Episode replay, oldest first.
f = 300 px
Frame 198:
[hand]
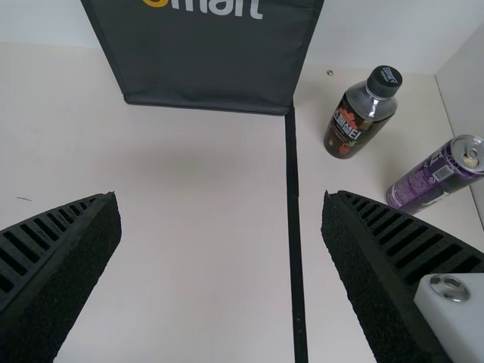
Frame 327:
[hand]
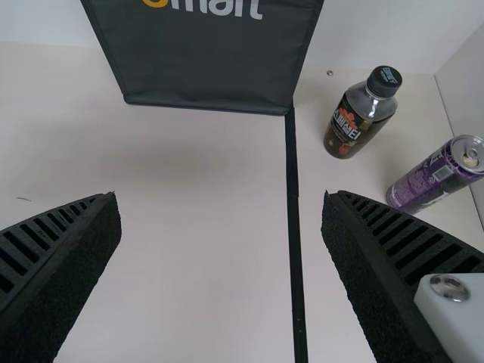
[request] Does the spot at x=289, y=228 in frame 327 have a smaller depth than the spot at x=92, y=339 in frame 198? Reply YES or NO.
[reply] NO.
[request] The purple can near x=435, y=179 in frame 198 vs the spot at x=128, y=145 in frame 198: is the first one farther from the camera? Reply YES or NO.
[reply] NO.
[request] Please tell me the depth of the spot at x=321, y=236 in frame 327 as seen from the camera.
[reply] 451 mm.
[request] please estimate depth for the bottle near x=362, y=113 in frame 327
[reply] 409 mm.
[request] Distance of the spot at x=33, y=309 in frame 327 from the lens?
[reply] 64 mm.
